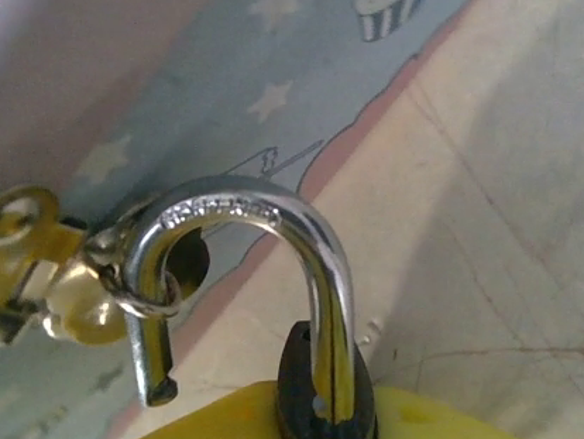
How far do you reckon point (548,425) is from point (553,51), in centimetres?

6.1

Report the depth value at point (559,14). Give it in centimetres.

8.8

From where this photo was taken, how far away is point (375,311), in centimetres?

10.0

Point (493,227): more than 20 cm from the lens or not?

no

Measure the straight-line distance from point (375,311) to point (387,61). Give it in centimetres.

4.5

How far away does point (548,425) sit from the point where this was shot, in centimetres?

8.8

